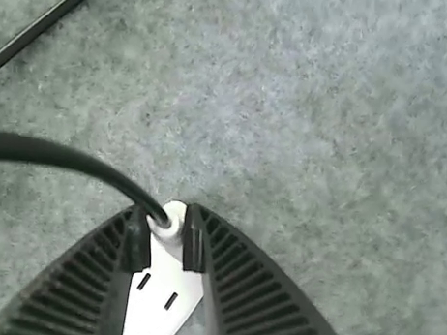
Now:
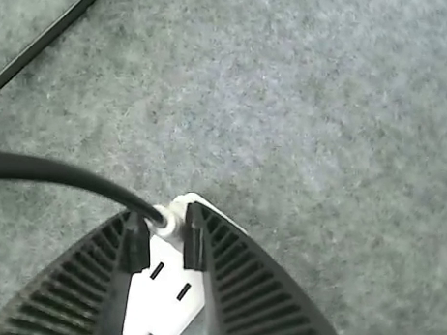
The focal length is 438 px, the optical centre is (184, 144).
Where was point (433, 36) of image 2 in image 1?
[437, 62]
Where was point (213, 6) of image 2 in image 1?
[219, 7]
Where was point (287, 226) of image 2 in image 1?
[270, 243]
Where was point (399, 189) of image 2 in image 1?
[383, 213]
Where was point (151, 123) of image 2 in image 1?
[143, 125]
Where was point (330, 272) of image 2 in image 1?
[306, 290]
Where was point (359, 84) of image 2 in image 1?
[357, 105]
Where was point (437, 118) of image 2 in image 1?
[429, 147]
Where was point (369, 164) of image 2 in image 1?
[356, 186]
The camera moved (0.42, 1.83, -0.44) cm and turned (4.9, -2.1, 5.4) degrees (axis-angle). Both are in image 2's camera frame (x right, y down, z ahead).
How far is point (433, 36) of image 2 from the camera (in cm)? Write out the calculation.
Same point in image 1: (437, 62)
Lens distortion: small
Corrected for the turn = (437, 62) rotated by (-4.9, 2.1, -5.4) degrees = (448, 75)
Shift in y = 75 - 36 = 39 px
Pixels from centre = 75 - 144 = -69 px
Depth = (focal length * move down - pixels from centre * move ahead) / shift = (438 * 1.83 - (-69) * (-0.44)) / 39 = (801.54 - 30.36) / 39 = 771.18 / 39 = 19.8 cm
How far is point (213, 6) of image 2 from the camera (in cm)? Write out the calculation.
Same point in image 1: (219, 7)
Lens distortion: small
Corrected for the turn = (219, 7) rotated by (-4.9, 2.1, -5.4) degrees = (223, 43)
Shift in y = 43 - 6 = 37 px
Pixels from centre = 43 - 144 = -101 px
Depth = (focal length * move down - pixels from centre * move ahead) / shift = (438 * 1.83 - (-101) * (-0.44)) / 37 = (801.54 - 44.44) / 37 = 757.1 / 37 = 20.5 cm
